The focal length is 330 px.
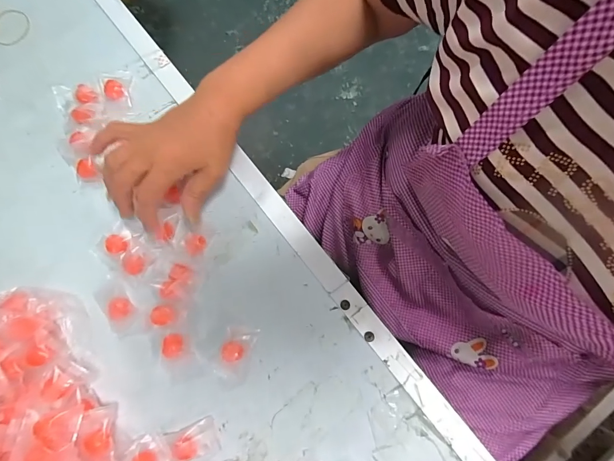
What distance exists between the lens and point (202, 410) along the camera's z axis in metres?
0.323

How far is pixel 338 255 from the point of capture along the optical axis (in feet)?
1.446

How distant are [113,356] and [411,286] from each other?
33.5 cm

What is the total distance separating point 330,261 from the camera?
349 mm

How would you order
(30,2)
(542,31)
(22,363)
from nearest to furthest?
(542,31)
(22,363)
(30,2)

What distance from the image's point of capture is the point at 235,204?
0.360 meters

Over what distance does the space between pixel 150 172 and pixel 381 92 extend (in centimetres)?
98.9

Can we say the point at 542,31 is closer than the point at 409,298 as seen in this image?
Yes

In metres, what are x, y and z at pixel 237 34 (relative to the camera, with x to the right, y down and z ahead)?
(-0.243, -0.688, 1.166)

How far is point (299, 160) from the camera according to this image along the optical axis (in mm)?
1052

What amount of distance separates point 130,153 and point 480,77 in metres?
0.283

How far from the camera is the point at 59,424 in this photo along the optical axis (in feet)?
0.926

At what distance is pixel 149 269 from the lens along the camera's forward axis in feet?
1.132

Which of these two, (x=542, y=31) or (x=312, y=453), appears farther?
(x=312, y=453)

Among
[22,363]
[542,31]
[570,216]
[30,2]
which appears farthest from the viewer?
[30,2]

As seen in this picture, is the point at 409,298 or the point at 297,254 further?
the point at 409,298

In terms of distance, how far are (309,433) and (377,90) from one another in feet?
3.448

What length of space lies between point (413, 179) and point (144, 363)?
32.8cm

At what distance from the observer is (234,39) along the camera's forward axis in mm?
1163

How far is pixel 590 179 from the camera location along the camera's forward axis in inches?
7.67

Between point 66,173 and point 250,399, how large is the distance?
1.043ft

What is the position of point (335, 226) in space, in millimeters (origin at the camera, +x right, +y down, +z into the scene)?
(37, -5, 431)

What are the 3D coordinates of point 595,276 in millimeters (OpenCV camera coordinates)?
(181, 28, 207)
